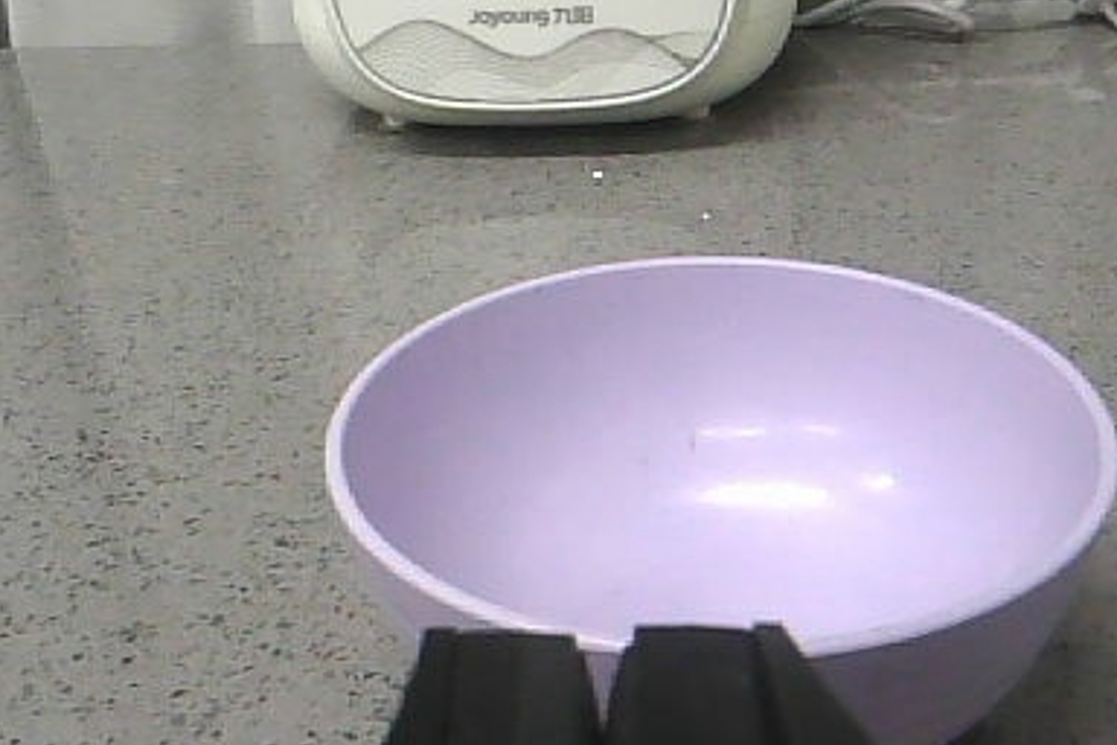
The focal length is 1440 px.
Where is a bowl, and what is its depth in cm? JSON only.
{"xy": [845, 455], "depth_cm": 29.6}
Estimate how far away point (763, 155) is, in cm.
54.3
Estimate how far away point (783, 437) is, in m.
0.302
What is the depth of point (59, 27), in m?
0.724
